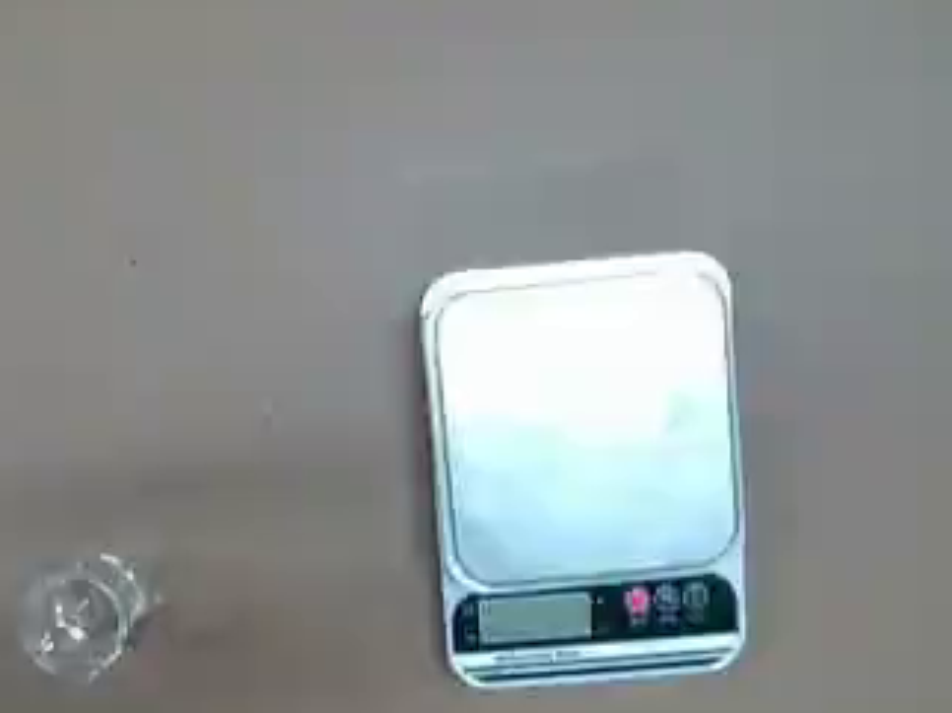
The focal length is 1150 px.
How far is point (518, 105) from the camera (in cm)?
54.9
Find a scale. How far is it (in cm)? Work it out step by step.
Position in the image: (580, 380)
Endpoints: (573, 263), (599, 679)
Span in pixels = √((599 - 573)² + (679 - 263)²) = 417 px
Real span ≈ 20.3 cm
Distance = focal length · real span / span in pixels = 1150 · 20.3 / 417 = 56.0 cm
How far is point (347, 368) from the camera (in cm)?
56.6
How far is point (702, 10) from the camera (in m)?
0.541
